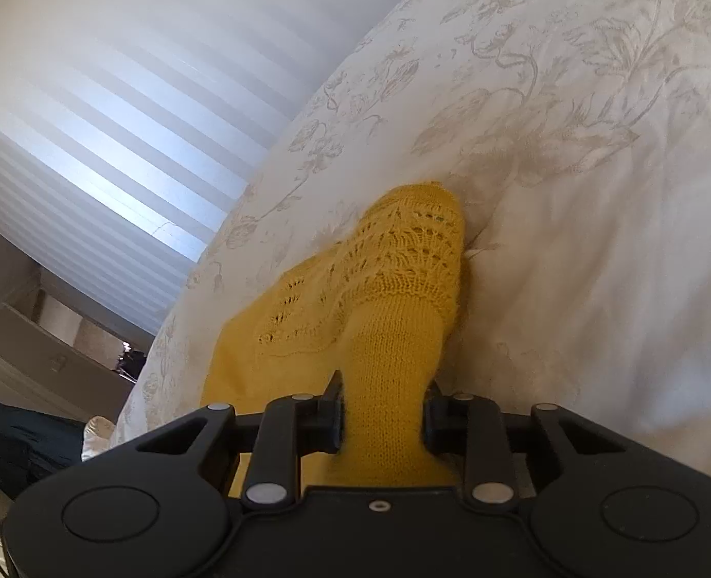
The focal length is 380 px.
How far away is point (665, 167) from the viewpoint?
0.300 ft

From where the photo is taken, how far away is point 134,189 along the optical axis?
107.4cm

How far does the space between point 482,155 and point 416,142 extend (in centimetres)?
7.9

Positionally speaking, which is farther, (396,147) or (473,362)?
(396,147)

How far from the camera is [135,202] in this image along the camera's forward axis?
1089mm

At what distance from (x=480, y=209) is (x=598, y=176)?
5.6 centimetres

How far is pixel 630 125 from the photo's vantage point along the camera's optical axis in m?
0.109

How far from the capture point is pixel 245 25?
3.235ft

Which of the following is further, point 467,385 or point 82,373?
point 82,373

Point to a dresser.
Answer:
(28,357)

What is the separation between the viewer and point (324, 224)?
30.9 centimetres

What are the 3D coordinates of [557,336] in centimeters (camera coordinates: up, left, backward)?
(-1.5, -6.2, -10.7)

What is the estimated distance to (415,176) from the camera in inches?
8.58

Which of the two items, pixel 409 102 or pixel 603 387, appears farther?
pixel 409 102

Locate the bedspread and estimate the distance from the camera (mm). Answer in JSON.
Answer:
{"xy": [609, 213], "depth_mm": 107}

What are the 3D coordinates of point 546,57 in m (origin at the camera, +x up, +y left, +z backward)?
(0.131, -0.104, -0.167)

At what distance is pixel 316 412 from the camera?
0.100 m

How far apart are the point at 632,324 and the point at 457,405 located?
5.5 cm

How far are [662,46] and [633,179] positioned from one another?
0.270 ft
